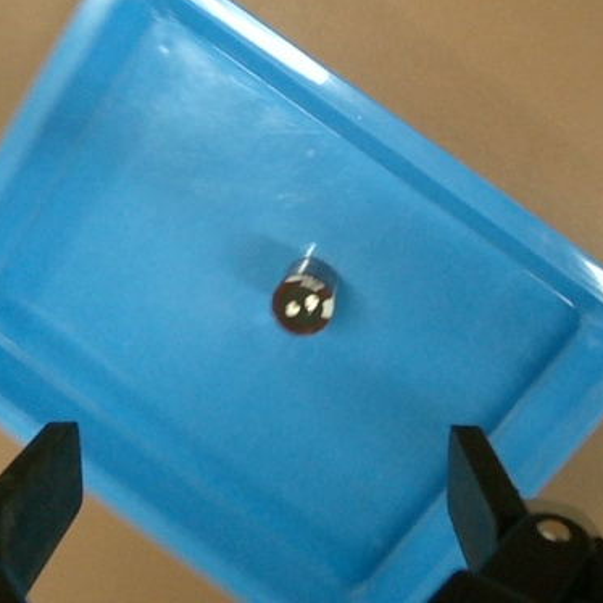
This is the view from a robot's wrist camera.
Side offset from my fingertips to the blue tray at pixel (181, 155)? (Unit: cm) Close to 5.7 cm to the left.
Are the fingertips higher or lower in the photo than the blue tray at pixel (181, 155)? In the photo, the fingertips appear lower than the blue tray at pixel (181, 155).
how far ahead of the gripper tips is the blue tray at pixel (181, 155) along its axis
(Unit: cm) Roughly 18.7 cm ahead of the tips.
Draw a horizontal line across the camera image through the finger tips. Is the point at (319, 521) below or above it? In the camera image, the point at (319, 521) is below the finger tips.
